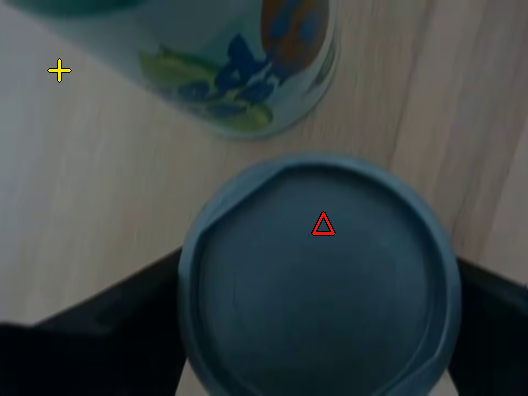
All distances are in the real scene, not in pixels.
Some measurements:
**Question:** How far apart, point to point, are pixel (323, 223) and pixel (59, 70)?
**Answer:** Around 12.0 cm.

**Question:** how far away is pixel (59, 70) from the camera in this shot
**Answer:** Around 13.9 cm.

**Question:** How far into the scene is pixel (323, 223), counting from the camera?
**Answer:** Around 8.5 cm.

